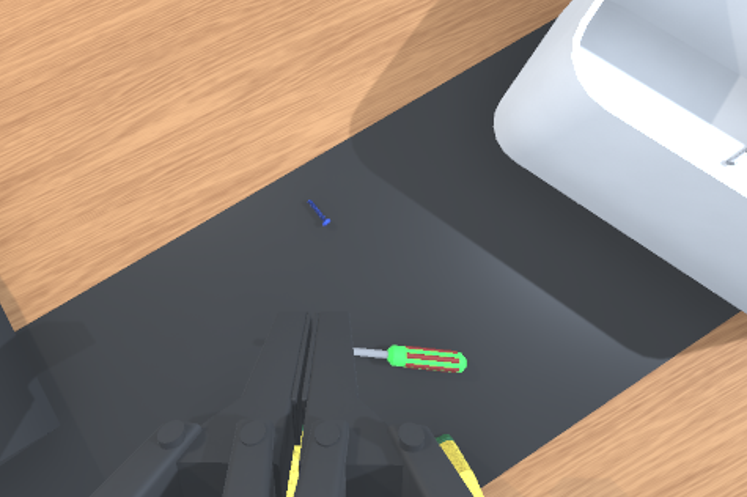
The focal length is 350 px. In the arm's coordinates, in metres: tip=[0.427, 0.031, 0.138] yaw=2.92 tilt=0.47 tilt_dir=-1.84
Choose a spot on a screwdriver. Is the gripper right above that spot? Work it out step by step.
Screwdriver: at (419, 357)
Where the gripper would land: (329, 292)
Error right in the picture: about 0.051 m
Error up in the picture: about -0.036 m
Picture right, in the arm's axes = (cos(yaw), sin(yaw)) = (cos(2.92), sin(2.92)) = (-0.976, 0.220)
Picture up, in the arm's axes = (-sin(yaw), cos(yaw)) = (-0.220, -0.976)
Move = error right * picture right + error up * picture up = 0.051 * (-0.976, 0.220) + (-0.036) * (-0.220, -0.976) = (-0.042, 0.046) m
New position = tip + move = (0.427, 0.031) + (-0.042, 0.046) = (0.385, 0.077) m
Length of the move = sqrt((-0.042)^2 + 0.046^2) = 0.062 m
Lined up (within 0.02 m)? 0.062 >= 0.02, so no
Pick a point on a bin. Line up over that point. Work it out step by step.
Bin: at (677, 79)
Where the gripper would land: (329, 292)
Error right in the picture: about 0.232 m
Error up in the picture: about 0.137 m
Picture right, in the arm's axes = (cos(yaw), sin(yaw)) = (cos(2.92), sin(2.92)) = (-0.976, 0.220)
Picture up, in the arm's axes = (-sin(yaw), cos(yaw)) = (-0.220, -0.976)
Move = error right * picture right + error up * picture up = 0.232 * (-0.976, 0.220) + 0.137 * (-0.220, -0.976) = (-0.257, -0.083) m
New position = tip + move = (0.427, 0.031) + (-0.257, -0.083) = (0.170, -0.052) m
Length of the move = sqrt((-0.257)^2 + (-0.083)^2) = 0.270 m
Already lined up (within 0.02 m)? 0.270 >= 0.02, so no
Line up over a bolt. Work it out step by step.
Bolt: at (741, 154)
Where the gripper would land: (329, 292)
Error right in the picture: about 0.261 m
Error up in the picture: about 0.083 m
Picture right, in the arm's axes = (cos(yaw), sin(yaw)) = (cos(2.92), sin(2.92)) = (-0.976, 0.220)
Picture up, in the arm's axes = (-sin(yaw), cos(yaw)) = (-0.220, -0.976)
Move = error right * picture right + error up * picture up = 0.261 * (-0.976, 0.220) + 0.083 * (-0.220, -0.976) = (-0.273, -0.024) m
New position = tip + move = (0.427, 0.031) + (-0.273, -0.024) = (0.154, 0.007) m
Length of the move = sqrt((-0.273)^2 + (-0.024)^2) = 0.274 m
Already lined up (within 0.02 m)? 0.274 >= 0.02, so no
